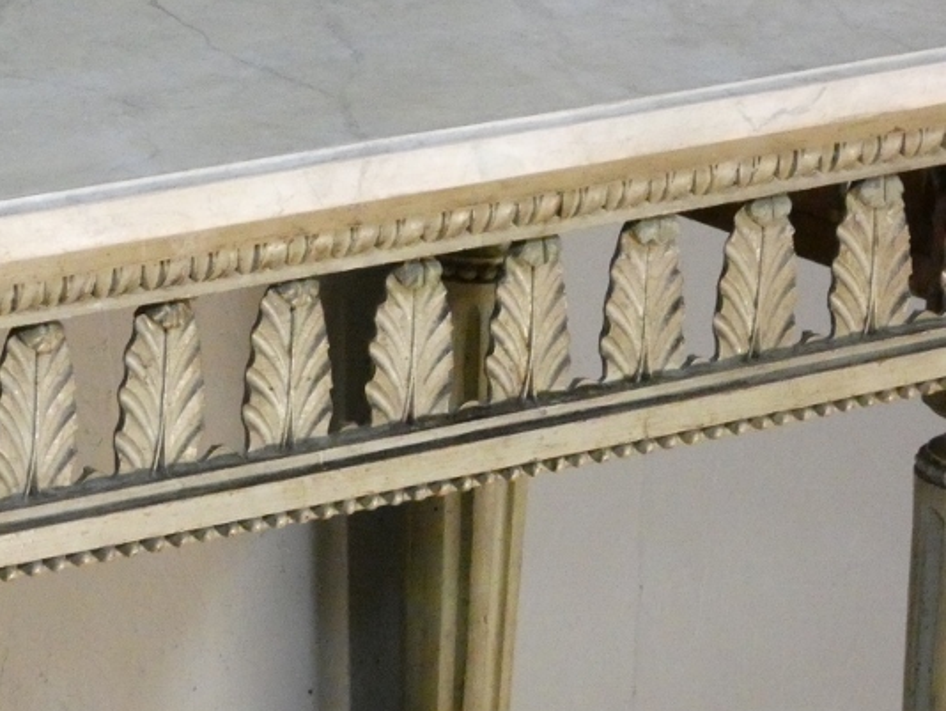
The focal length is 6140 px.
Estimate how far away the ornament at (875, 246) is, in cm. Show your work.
Endpoints: (870, 178), (870, 330)
True span: about 7.1 cm
Span in the image = 330 - 178 = 152 px
Depth = focal length * true span / span in the image = 6140 * 7.1 / 152 = 286.8 cm
